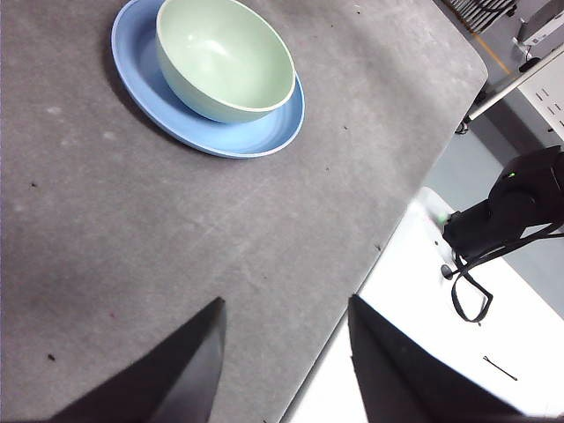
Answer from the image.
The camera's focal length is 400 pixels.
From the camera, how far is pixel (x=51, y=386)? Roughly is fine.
25 cm

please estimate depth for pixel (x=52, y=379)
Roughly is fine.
25 cm

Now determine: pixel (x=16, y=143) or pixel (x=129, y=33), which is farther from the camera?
Pixel (x=129, y=33)

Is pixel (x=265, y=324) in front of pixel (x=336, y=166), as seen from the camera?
Yep

